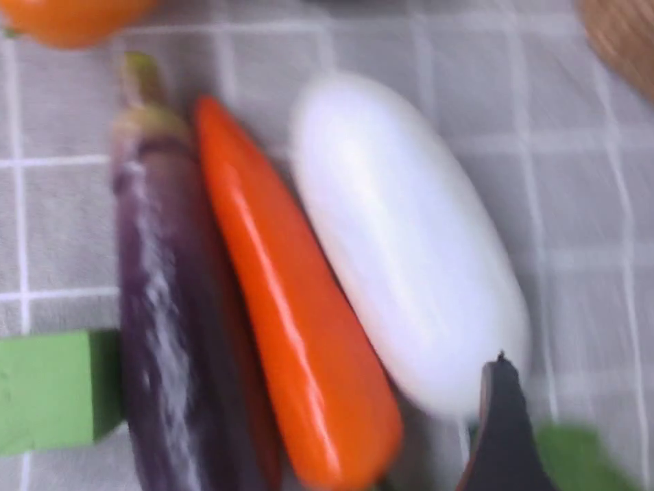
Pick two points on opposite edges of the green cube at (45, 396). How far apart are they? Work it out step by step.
Actual span ≈ 3.8 cm
Endpoints: (40, 334), (51, 449)
Span in the image = sqrt((51 - 40)^2 + (449 - 334)^2) = 116 px
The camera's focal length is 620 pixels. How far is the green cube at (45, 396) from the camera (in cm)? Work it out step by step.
Depth = focal length * actual span / span in the image = 620 * 3.8 / 116 = 20.3 cm
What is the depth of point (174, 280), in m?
0.209
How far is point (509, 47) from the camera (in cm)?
29.8
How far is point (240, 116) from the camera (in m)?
0.270
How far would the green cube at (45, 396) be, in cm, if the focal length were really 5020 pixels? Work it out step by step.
Depth = focal length * actual span / span in the image = 5020 * 3.8 / 116 = 164.4 cm
